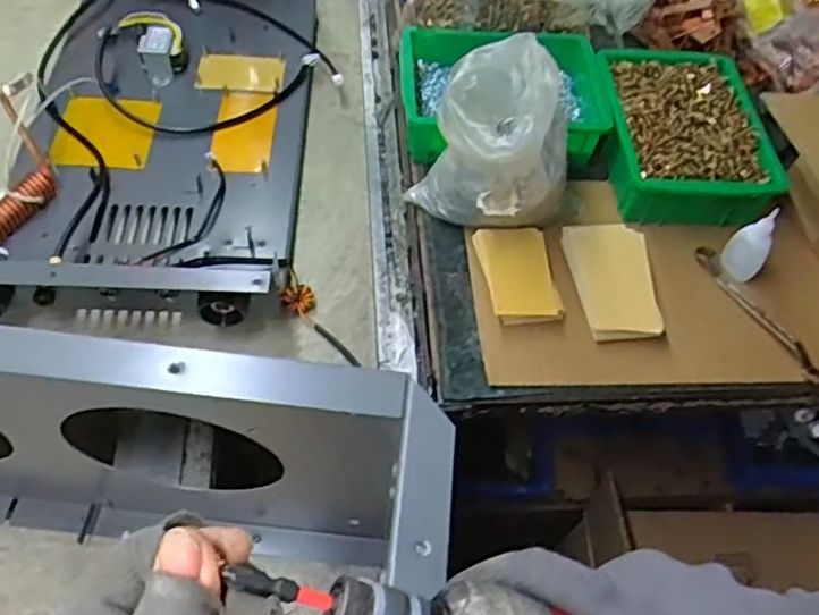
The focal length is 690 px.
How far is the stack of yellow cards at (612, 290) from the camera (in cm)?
74.0
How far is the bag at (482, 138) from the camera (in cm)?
73.2
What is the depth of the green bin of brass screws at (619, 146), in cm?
84.9
